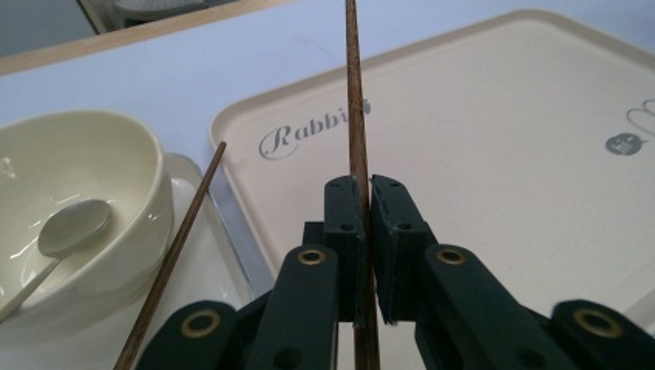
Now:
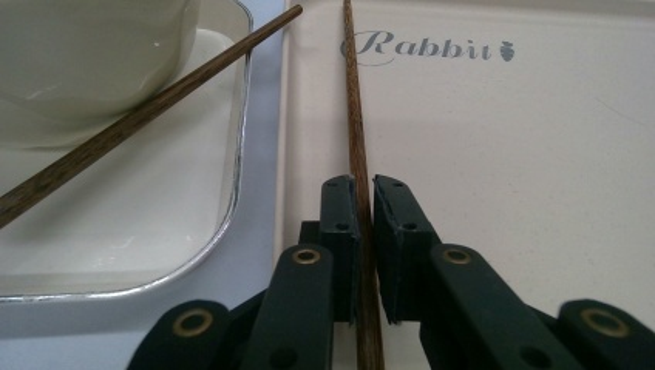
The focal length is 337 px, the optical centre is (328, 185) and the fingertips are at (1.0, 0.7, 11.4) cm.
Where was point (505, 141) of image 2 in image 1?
[387, 171]
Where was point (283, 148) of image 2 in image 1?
[258, 237]
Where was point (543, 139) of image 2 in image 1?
[408, 160]
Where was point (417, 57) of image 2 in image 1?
[312, 137]
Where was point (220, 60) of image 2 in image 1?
[195, 205]
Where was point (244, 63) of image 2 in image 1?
[208, 198]
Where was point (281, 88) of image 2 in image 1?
[237, 199]
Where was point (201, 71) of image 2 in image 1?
[188, 218]
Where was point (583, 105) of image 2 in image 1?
[423, 125]
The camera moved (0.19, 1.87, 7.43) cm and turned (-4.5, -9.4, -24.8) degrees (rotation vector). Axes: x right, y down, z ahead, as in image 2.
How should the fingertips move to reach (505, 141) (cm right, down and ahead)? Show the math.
In image 1: (387, 171)
Lens distortion: small
With the camera's turn undone = (387, 171) rotated by (4.5, 9.4, 24.8) degrees = (451, 183)
Disparity in x = 451 − 505 = -54 px
Pixels from centre = 451 − 328 = 123 px
Depth = (focal length × move right − pixels from centre × move ahead) / disparity = (337 × 0.19 − 123 × 7.43) / (-54) = (64.03 − 913.89) / (-54) = -849.86 / (-54) = 15.7 cm
Right of the camera ≈ 8.4 cm
Down from the camera ≈ -2.1 cm
Offset = (right, down, depth) − fingertips = (8.4, -2.1, 15.7) − (1.0, 0.7, 11.4) = (7.4, -2.8, 4.3) cm
Between the fingers? no
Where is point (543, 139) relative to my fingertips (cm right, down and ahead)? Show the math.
In image 1: (408, 160)
Lens distortion: small
With the camera's turn undone = (408, 160) rotated by (4.5, 9.4, 24.8) degrees = (477, 182)
Disparity in x = 477 − 543 = -66 px
Pixels from centre = 477 − 328 = 149 px
Depth = (focal length × move right − pixels from centre × move ahead) / disparity = (337 × 0.19 − 149 × 7.43) / (-66) = (64.03 − 1107.07) / (-66) = -1043.04 / (-66) = 15.8 cm
Right of the camera ≈ 10.2 cm
Down from the camera ≈ -2.2 cm
Offset = (right, down, depth) − fingertips = (10.2, -2.2, 15.8) − (1.0, 0.7, 11.4) = (9.2, -2.9, 4.4) cm
Between the fingers? no
